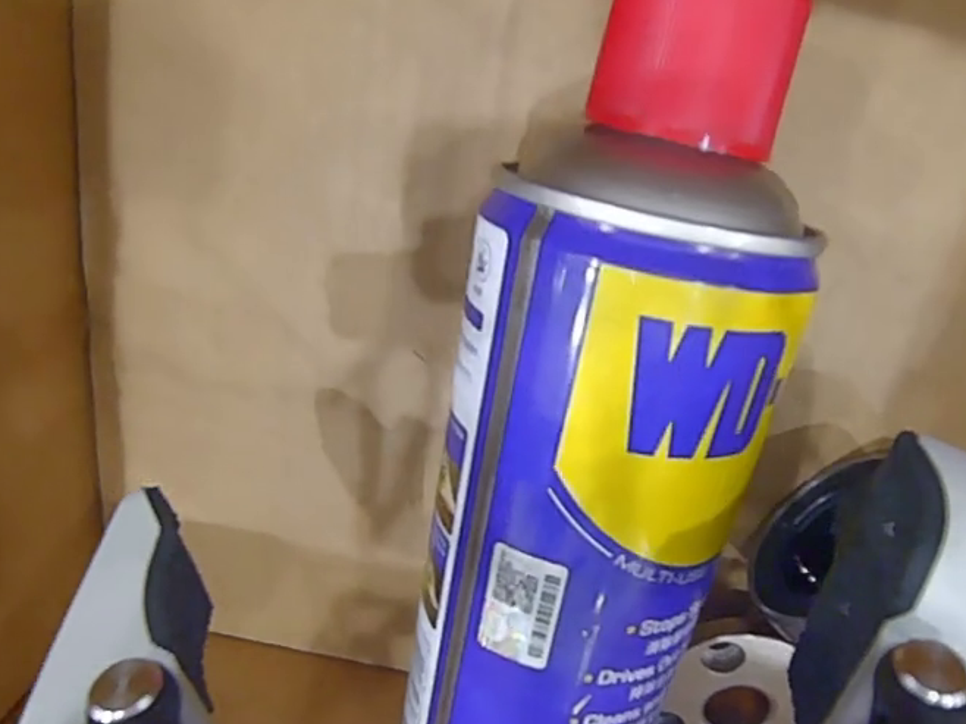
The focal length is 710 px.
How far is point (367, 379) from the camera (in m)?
0.185
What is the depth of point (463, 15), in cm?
14.6
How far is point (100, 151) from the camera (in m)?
0.163
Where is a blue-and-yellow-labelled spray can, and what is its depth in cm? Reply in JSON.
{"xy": [643, 266], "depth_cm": 10.4}
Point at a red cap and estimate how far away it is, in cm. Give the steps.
Position in the image: (702, 40)
Edge pixels: (607, 25), (792, 73)
Apparent size = sqrt((792 - 607)^2 + (73 - 25)^2) = 191 px
True size ≈ 3.1 cm
Distance = focal length * true size / apparent size = 710 * 3.1 / 191 = 11.5 cm
